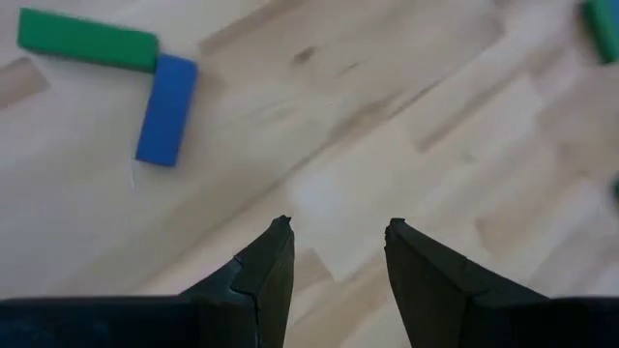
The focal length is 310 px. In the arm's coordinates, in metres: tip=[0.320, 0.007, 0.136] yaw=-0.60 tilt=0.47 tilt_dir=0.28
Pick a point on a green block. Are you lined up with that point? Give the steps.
Green block: pixel (91, 42)
Going straight down, the gripper lands at: (269, 202)
Gap right in the image: about -0.117 m
Gap up in the image: about 0.107 m
Image right, in the arm's axes = (cos(yaw), sin(yaw)) = (cos(-0.60), sin(-0.60)) = (0.825, -0.565)
Image up, in the arm's axes = (-sin(yaw), cos(yaw)) = (0.565, 0.825)
Move = gap right * image right + gap up * image up = -0.117 * (0.825, -0.565) + 0.107 * (0.565, 0.825) = (-0.036, 0.154) m
Target = tip + move = (0.320, 0.007) + (-0.036, 0.154) = (0.284, 0.161) m
Length of the move = sqrt((-0.036)^2 + 0.154^2) = 0.158 m
Lined up (within 0.02 m)? 0.158 >= 0.02, so no
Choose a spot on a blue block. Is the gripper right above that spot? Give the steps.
Blue block: pixel (177, 69)
Going straight down, the gripper lands at: (269, 202)
Gap right in the image: about -0.066 m
Gap up in the image: about 0.094 m
Image right, in the arm's axes = (cos(yaw), sin(yaw)) = (cos(-0.60), sin(-0.60)) = (0.825, -0.565)
Image up, in the arm's axes = (-sin(yaw), cos(yaw)) = (0.565, 0.825)
Move = gap right * image right + gap up * image up = -0.066 * (0.825, -0.565) + 0.094 * (0.565, 0.825) = (-0.001, 0.115) m
Target = tip + move = (0.320, 0.007) + (-0.001, 0.115) = (0.319, 0.122) m
Length of the move = sqrt((-0.001)^2 + 0.115^2) = 0.115 m
Lined up (within 0.02 m)? 0.115 >= 0.02, so no
